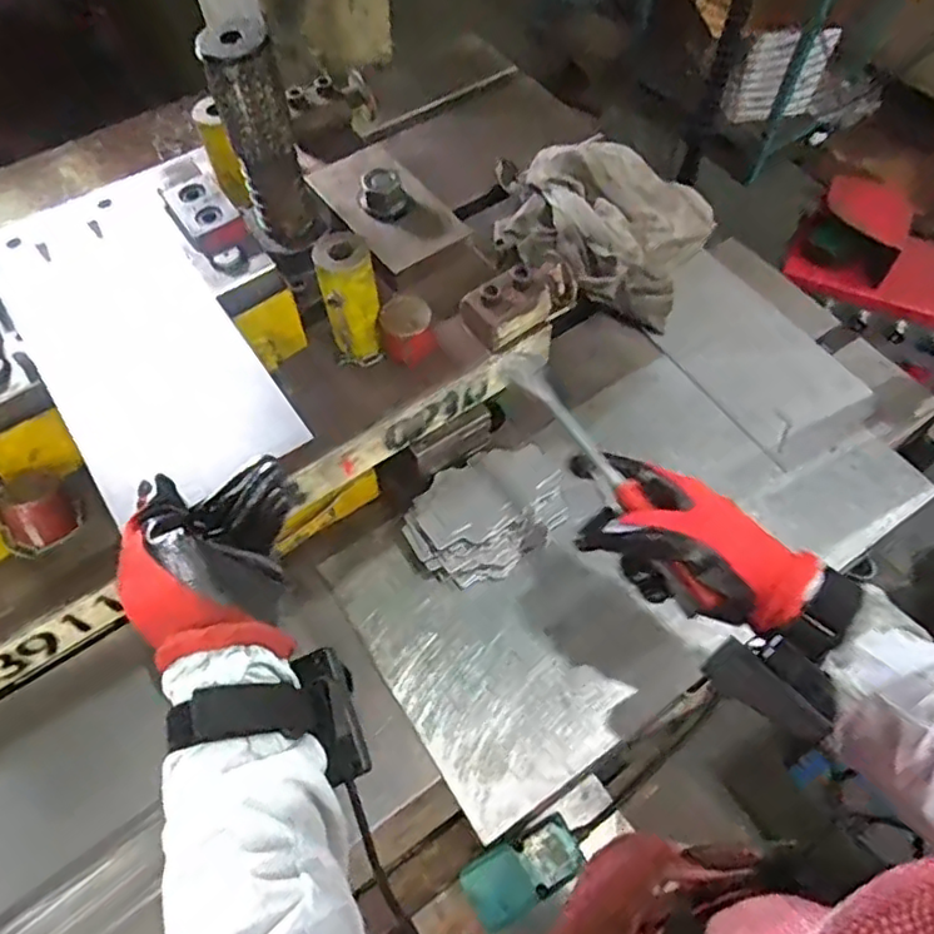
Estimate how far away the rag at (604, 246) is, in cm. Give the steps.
Edge pixels: (498, 161), (691, 256)
Real size ≈ 23.2 cm
Apparent size = sqrt((691 - 498)^2 + (256 - 161)^2) = 215 px
Focal length ≈ 720 px
Depth = focal length * real size / apparent size = 720 * 23.2 / 215 = 77.7 cm
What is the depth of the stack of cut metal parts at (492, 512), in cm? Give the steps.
Edge pixels: (421, 568), (546, 456)
Real size ≈ 14.4 cm
Apparent size = sqrt((546 - 421)^2 + (568 - 456)^2) = 168 px
Depth = focal length * real size / apparent size = 720 * 14.4 / 168 = 61.7 cm
